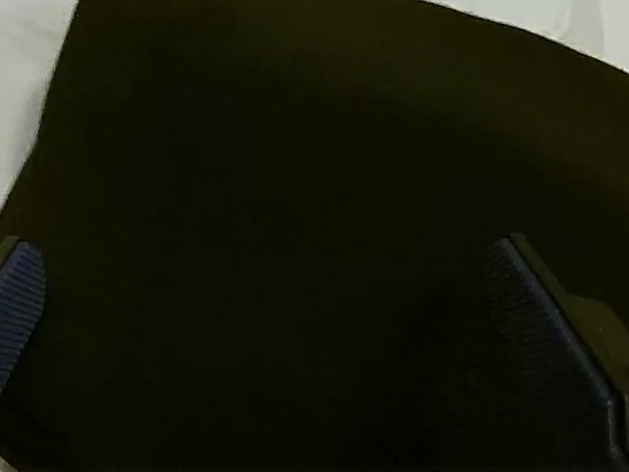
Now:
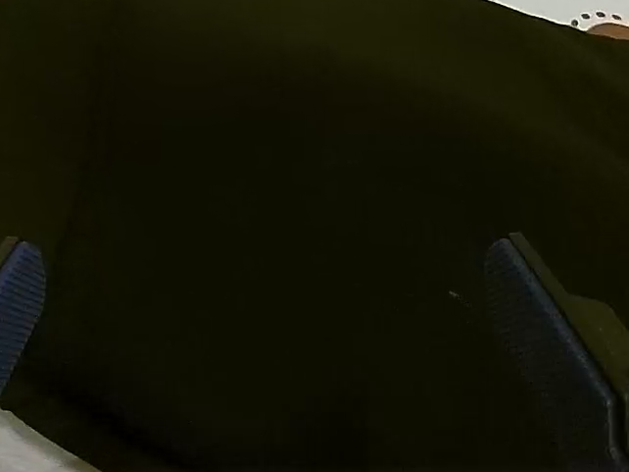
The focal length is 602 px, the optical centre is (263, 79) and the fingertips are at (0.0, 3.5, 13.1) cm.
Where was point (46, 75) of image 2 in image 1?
[132, 106]
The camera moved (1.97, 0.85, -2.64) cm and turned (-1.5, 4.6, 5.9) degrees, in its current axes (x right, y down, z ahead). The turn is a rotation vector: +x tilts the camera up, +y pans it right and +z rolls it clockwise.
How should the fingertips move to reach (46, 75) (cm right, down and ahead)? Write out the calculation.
In image 1: (132, 106)
Lens distortion: too large to triangulate
Depth ≈ 16.6 cm
Right of the camera ≈ -6.3 cm
Down from the camera ≈ -0.1 cm
Offset = (right, down, depth) - fingertips = (-6.3, -0.1, 16.6) - (0.0, 3.5, 13.1) = (-6.3, -3.6, 3.5) cm
Would closing now pinch that exact spot? no
